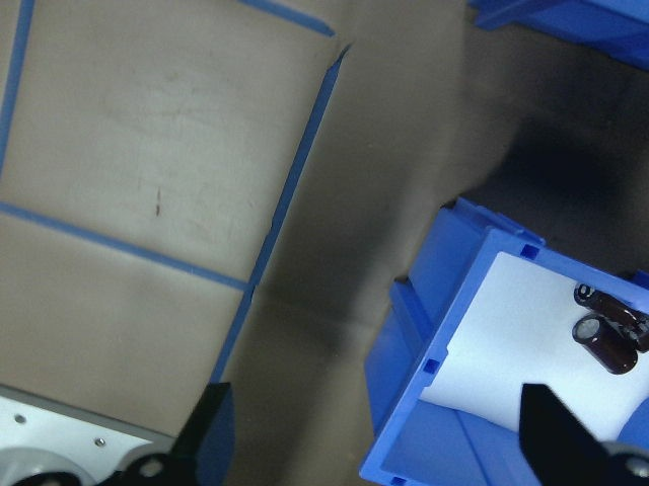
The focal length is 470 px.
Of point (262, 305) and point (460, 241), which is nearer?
point (460, 241)

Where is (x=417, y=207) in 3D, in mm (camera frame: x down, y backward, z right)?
(-32, -417, 79)

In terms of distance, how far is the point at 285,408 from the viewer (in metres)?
0.473

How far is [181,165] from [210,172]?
0.025m

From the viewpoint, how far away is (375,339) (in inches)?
17.85

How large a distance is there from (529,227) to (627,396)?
20.3 centimetres

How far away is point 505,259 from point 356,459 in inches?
10.23

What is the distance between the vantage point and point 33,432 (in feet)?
1.534

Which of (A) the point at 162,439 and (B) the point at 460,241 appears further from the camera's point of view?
(A) the point at 162,439

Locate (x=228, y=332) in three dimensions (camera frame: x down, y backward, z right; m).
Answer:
(0.085, -0.447, -0.095)

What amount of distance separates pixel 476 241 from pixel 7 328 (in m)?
0.429

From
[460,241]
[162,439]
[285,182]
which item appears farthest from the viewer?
[162,439]

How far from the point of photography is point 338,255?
42.8cm

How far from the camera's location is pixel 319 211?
41.6cm

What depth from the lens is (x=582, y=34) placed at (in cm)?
35.0

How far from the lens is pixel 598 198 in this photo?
16.52 inches

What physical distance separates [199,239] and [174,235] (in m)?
0.022

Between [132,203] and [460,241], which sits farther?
[132,203]

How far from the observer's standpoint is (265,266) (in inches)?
16.90

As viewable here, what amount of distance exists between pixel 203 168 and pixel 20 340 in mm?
247

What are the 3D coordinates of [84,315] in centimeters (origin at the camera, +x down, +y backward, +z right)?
(6.8, -43.9, -22.9)

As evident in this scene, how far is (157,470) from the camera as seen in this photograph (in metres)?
0.102

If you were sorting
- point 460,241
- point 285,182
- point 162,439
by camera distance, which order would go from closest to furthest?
point 460,241 < point 285,182 < point 162,439
